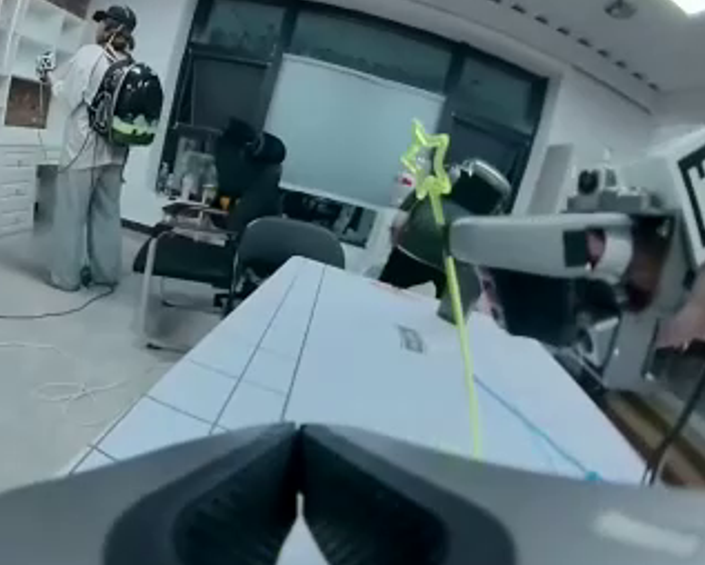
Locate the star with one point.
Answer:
(428,161)

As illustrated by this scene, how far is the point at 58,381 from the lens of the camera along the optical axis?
39.55 inches

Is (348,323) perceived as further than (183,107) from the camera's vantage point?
No

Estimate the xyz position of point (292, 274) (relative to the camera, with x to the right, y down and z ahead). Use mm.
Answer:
(-119, -15, 664)

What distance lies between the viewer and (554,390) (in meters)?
0.527

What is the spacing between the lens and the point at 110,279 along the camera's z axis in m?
1.734

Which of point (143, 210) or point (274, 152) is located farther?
point (143, 210)

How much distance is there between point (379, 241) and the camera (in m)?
2.745

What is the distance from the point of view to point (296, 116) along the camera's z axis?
9.547 feet

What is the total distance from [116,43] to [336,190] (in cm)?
222.1

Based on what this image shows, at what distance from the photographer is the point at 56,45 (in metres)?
1.743

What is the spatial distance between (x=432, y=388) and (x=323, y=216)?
2911mm

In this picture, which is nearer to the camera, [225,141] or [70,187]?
[70,187]

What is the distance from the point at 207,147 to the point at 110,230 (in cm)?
170.3

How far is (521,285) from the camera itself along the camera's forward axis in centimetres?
21.6

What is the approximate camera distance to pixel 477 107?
3.000 metres

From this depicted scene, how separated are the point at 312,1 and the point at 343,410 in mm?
3573

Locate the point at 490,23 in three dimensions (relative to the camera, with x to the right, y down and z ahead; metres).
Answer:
(1.282, -2.193, 2.395)
